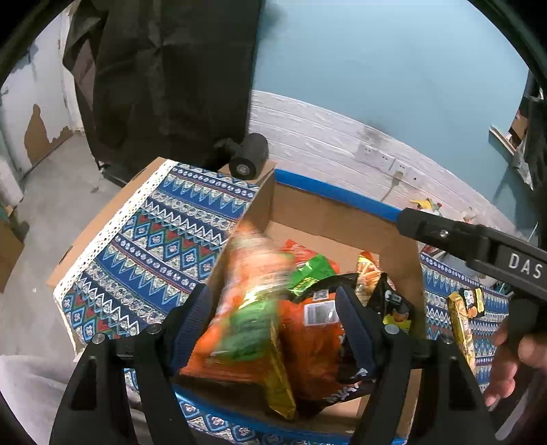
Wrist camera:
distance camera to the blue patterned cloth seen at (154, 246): 31.8 centimeters.
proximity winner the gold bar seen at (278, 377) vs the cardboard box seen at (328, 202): The gold bar.
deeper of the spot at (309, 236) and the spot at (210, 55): The spot at (210, 55).
